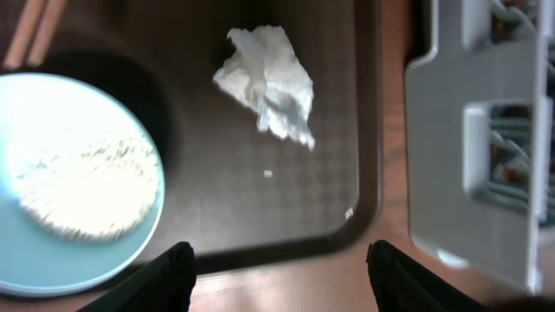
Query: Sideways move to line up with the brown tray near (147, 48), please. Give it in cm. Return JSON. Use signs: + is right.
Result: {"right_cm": -9.0}
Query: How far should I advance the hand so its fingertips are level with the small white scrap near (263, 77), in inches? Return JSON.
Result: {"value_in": 4.4}
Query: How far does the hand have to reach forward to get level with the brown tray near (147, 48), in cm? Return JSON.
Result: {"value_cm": 13.4}
